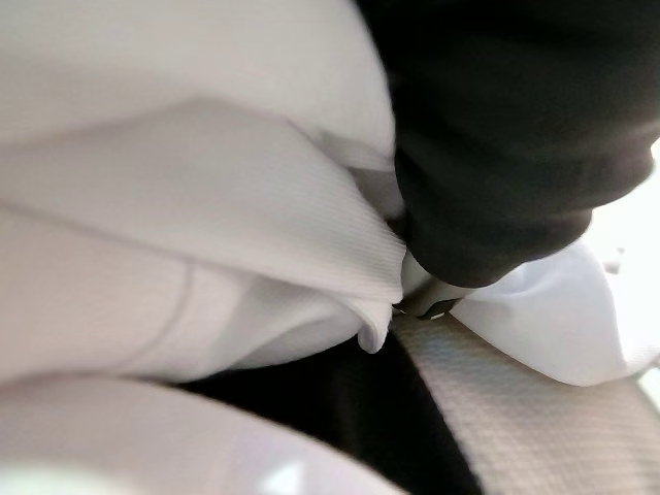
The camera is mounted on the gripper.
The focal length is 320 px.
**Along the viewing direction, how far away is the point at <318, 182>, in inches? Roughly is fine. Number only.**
2

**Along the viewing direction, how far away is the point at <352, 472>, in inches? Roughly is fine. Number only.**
3

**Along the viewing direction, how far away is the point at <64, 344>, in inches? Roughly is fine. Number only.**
2

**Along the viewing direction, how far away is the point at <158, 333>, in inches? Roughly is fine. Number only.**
2

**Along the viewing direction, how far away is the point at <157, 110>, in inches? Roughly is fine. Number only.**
2

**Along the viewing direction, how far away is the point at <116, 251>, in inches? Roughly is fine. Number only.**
2

